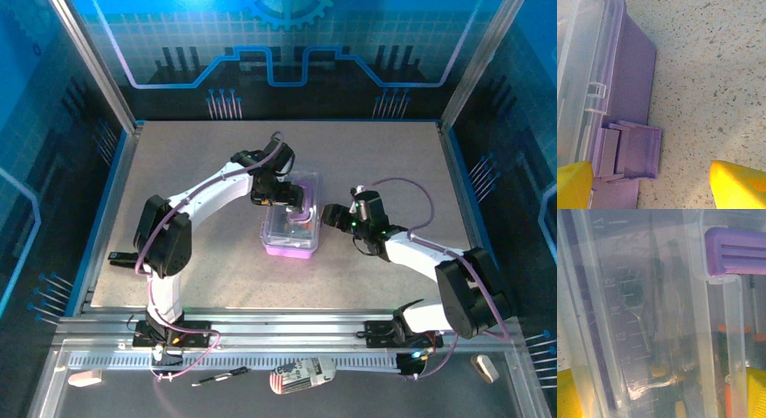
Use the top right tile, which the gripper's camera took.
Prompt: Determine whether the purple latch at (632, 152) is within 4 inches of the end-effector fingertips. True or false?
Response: true

